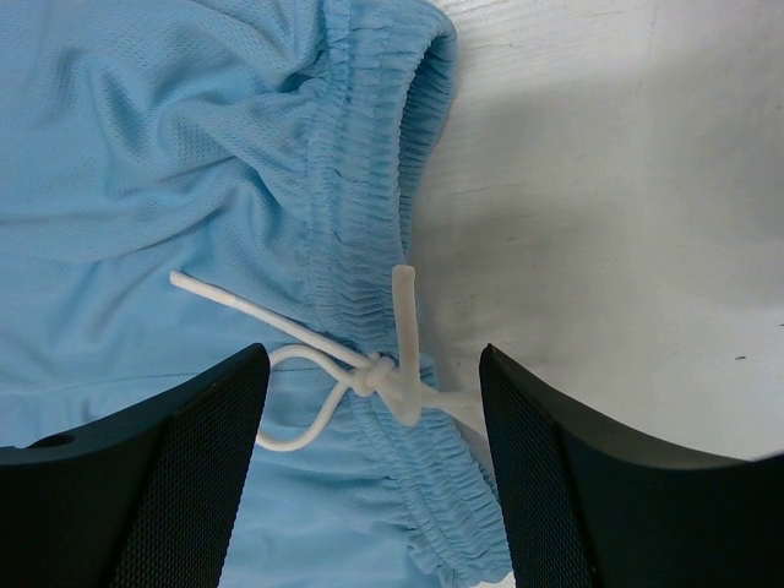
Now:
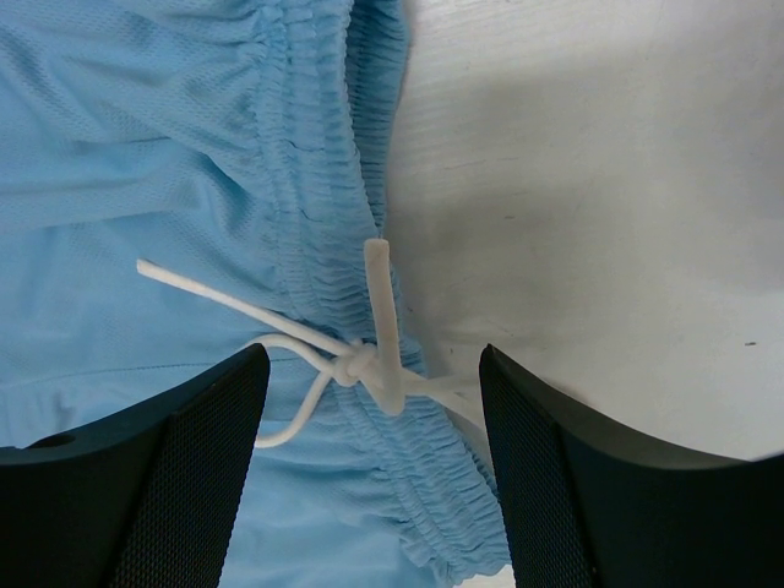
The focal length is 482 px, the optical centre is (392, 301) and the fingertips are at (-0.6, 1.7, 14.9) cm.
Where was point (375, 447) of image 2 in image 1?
[386, 456]
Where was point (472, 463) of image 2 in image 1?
[478, 472]
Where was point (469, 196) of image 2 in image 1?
[483, 219]
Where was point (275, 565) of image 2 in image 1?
[286, 572]
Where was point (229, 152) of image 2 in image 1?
[277, 171]
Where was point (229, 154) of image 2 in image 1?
[277, 174]
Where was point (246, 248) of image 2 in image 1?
[279, 261]
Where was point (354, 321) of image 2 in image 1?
[374, 336]
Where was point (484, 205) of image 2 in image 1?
[496, 227]
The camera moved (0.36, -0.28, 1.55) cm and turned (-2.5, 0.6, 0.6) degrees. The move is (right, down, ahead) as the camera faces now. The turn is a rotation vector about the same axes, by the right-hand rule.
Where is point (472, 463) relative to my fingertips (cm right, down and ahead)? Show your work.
In image 1: (478, 472)
Lens distortion: small
Corrected for the turn = (478, 472) rotated by (2.5, -0.6, -0.6) degrees = (473, 448)
Shift in y = 448 - 463 = -15 px
Pixels from centre = 448 - 301 = 147 px
Depth = (focal length * move down - pixels from centre * move ahead) / shift = (482 * (-0.28) - 147 * 1.55) / (-15) = (-134.96 - 227.85) / (-15) = -362.81 / (-15) = 24.2 cm
Right of the camera = (x - centre x) * depth / focal length = (472 - 392) * 24.2 / 482 = 4.0 cm
Down from the camera = (y - centre y) * depth / focal length = (463 - 301) * 24.2 / 482 = 8.1 cm
Offset = (right, down, depth) - fingertips = (4.0, 8.1, 24.2) - (-0.6, 1.7, 14.9) = (4.6, 6.4, 9.3) cm
Is that point where the fingertips would close? no
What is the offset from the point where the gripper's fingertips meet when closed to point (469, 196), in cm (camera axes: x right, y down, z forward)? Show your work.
In image 1: (483, 219)
Lens distortion: small
Corrected for the turn = (483, 219) rotated by (2.5, -0.6, -0.6) degrees = (478, 196)
Shift in x = 478 - 469 = 9 px, too small to triangulate
Estimated depth ≈ 18.7 cm
Right of the camera = (x - centre x) * depth / focal length = (469 - 392) * 18.7 / 482 = 3.0 cm
Down from the camera = (y - centre y) * depth / focal length = (196 - 301) * 18.7 / 482 = -4.1 cm
Offset = (right, down, depth) - fingertips = (3.0, -4.1, 18.7) - (-0.6, 1.7, 14.9) = (3.6, -5.8, 3.8) cm
Is that point where the fingertips would close? no
